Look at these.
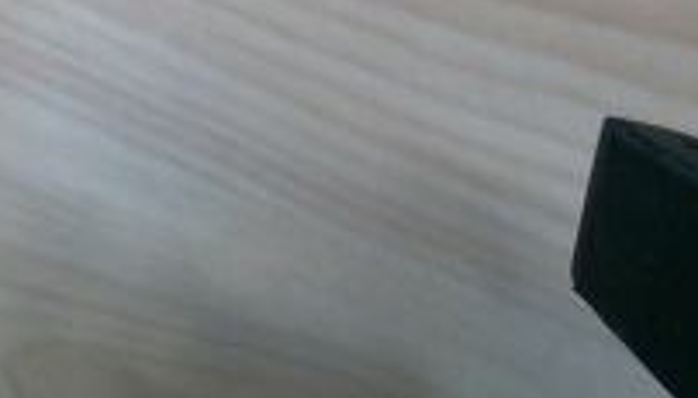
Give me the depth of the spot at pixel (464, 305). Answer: ~14.0 cm
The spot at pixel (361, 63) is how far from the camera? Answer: ~15.8 cm
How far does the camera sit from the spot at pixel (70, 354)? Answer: ~12.5 cm
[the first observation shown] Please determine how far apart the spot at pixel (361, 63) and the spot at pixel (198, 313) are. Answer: ~6.2 cm
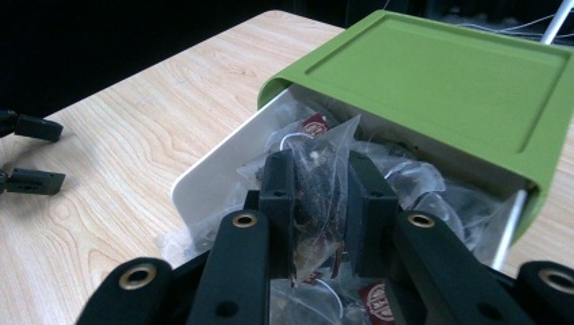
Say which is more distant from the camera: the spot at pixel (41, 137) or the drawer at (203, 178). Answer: the spot at pixel (41, 137)
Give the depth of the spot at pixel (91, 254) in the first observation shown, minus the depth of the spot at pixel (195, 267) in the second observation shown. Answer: 6.6 cm
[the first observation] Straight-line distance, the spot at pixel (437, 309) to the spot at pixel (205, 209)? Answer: ~4.5 cm
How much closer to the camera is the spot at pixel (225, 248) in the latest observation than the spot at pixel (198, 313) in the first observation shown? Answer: 7.0 cm
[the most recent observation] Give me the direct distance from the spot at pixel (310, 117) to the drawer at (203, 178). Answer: ~7.3 cm
